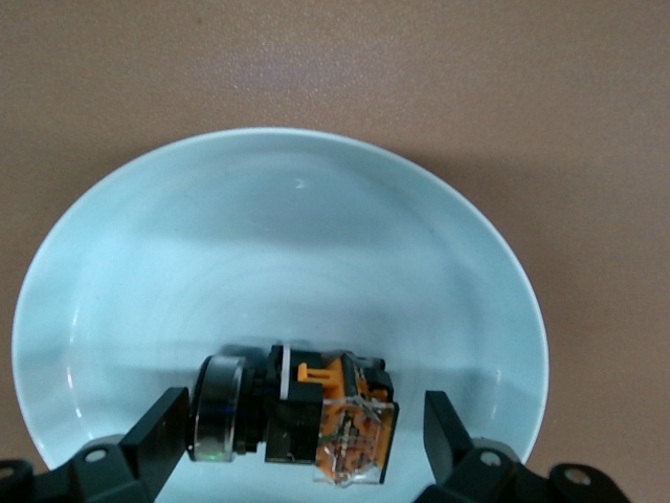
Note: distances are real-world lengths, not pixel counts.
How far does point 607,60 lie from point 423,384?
0.415 ft

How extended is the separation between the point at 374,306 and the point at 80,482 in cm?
9.8

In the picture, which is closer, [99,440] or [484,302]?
[99,440]

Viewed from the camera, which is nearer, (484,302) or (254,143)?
(254,143)

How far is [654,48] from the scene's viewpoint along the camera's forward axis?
0.12 metres

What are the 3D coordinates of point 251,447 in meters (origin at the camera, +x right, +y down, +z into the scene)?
(-0.029, 0.066, 0.136)

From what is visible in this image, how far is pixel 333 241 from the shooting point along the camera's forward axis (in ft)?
0.47

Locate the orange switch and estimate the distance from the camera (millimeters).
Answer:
(314, 413), 129 millimeters

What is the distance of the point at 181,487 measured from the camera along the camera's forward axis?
16.7 centimetres

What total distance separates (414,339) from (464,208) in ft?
0.18

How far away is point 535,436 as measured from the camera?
140 mm

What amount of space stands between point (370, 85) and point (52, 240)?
0.11m

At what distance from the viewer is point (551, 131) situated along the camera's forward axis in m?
0.13

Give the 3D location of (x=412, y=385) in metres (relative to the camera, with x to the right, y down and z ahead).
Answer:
(0.029, 0.051, 0.157)

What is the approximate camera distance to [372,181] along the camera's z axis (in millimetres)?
131

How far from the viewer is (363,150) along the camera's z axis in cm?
11.8

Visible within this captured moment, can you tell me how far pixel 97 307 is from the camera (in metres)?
0.14
